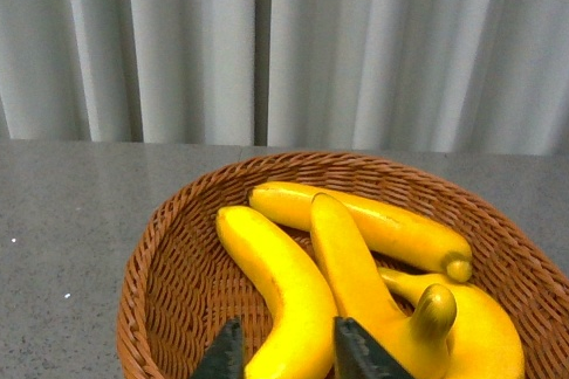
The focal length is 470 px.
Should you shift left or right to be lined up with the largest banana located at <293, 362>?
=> Right.
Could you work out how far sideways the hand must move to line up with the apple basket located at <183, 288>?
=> Left 4.4 centimetres.
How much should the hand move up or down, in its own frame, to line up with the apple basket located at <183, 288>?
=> Down 12.8 centimetres.
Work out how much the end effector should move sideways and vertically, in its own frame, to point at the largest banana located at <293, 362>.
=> Right 2.4 centimetres; down 12.2 centimetres.
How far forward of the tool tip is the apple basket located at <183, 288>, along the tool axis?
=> Approximately 17.9 centimetres.
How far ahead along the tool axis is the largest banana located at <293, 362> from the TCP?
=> Approximately 10.6 centimetres.
